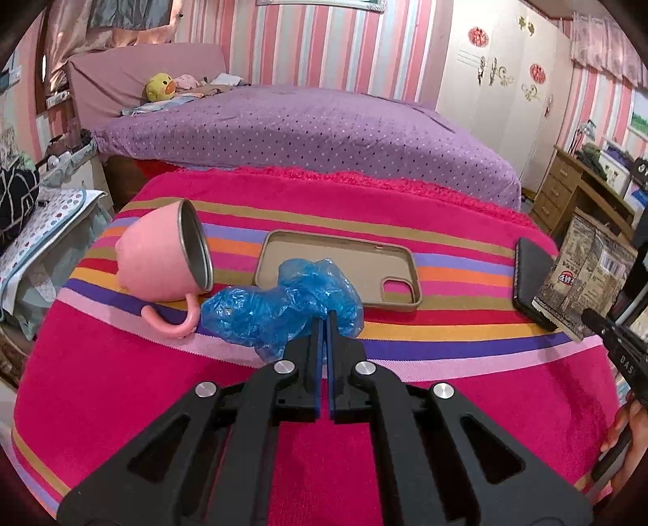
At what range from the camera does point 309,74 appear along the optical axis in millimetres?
2161

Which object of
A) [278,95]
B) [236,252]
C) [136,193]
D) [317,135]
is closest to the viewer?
[236,252]

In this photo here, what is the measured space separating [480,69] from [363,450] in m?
2.60

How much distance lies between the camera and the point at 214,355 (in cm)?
16.0

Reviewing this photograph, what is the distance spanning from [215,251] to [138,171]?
1.09m

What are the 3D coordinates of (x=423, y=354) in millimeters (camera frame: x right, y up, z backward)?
(80, -78, -180)

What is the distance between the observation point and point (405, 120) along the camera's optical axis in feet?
3.35

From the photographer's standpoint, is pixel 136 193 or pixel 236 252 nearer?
pixel 236 252

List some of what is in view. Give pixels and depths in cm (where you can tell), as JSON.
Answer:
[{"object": "crumpled blue plastic wrapper", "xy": [280, 308], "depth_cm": 12.5}, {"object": "tan phone case", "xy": [344, 259], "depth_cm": 24.2}, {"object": "black phone", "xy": [531, 279], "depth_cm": 23.5}, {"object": "striped pink blanket", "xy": [122, 397]}, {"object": "purple bed", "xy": [304, 134], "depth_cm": 79.8}, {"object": "pink mug", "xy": [162, 259], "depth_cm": 14.7}]

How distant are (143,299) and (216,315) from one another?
9.0 centimetres

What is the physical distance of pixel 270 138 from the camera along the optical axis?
811 mm

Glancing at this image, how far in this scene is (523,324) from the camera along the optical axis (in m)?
0.20

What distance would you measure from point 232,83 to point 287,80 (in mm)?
637

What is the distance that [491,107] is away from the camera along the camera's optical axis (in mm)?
1627

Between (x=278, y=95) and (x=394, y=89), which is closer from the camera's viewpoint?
(x=278, y=95)

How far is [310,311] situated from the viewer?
0.12 meters

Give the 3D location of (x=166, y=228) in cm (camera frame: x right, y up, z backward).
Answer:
(-11.0, 2.0, -14.9)

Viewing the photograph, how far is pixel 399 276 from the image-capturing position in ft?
0.77
